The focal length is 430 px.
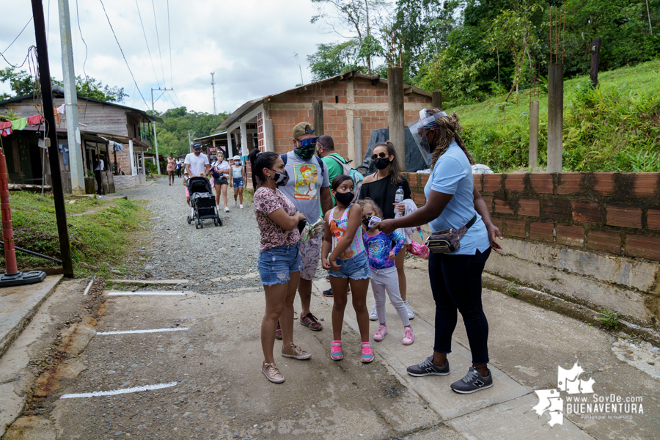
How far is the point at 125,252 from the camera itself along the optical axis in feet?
23.1

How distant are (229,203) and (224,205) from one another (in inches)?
66.4

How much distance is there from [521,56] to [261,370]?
15.8m

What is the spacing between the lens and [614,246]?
366 cm

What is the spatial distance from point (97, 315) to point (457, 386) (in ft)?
11.4

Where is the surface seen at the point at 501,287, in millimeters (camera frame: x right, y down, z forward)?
(1871, 738, 4695)

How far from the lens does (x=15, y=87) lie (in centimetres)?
3178

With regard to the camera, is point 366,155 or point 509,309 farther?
point 366,155

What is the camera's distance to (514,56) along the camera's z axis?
53.8ft

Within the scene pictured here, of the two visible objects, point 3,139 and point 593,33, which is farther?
point 593,33

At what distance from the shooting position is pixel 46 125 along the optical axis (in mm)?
4984

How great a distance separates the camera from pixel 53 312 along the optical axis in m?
4.08

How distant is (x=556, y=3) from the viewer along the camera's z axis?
2606cm

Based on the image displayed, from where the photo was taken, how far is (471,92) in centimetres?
2345

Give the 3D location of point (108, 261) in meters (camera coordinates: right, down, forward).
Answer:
(-3.22, 0.60, 6.26)

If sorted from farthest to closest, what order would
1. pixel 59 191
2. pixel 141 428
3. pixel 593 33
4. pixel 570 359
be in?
pixel 593 33 → pixel 59 191 → pixel 570 359 → pixel 141 428

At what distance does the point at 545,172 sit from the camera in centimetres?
424

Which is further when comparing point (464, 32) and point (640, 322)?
point (464, 32)

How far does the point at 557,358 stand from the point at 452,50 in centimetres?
2501

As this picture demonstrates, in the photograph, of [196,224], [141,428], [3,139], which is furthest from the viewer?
[3,139]

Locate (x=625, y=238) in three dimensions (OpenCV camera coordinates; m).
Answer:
(2.44, 0.15, 3.57)

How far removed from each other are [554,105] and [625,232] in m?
1.56

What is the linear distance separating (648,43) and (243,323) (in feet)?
86.1
